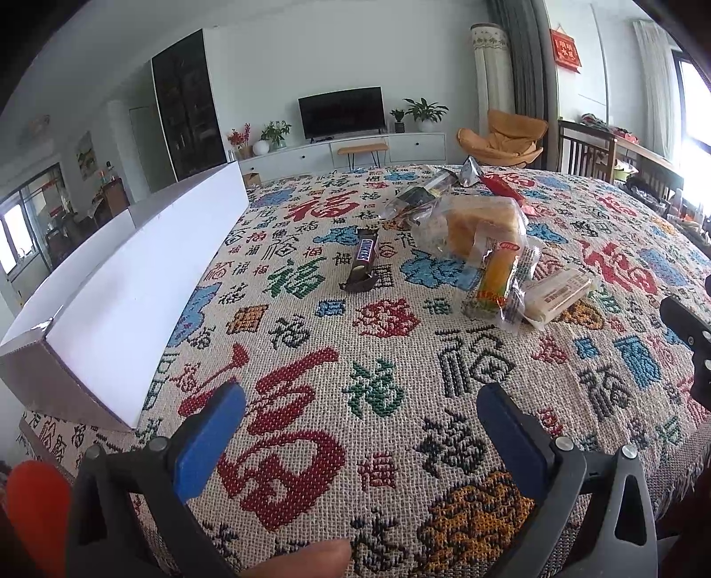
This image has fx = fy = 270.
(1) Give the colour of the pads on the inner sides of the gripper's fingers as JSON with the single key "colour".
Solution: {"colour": "blue"}
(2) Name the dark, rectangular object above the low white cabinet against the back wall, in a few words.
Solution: a flat-screen television
(3) Going by depth from the camera, is the orange-yellow snack stick at pixel 497,277 the nearer one relative to the woven cloth at pixel 378,400?
Solution: No.
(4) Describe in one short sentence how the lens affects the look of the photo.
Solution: The wide-angle lens bends straight lines and darkens the corners.
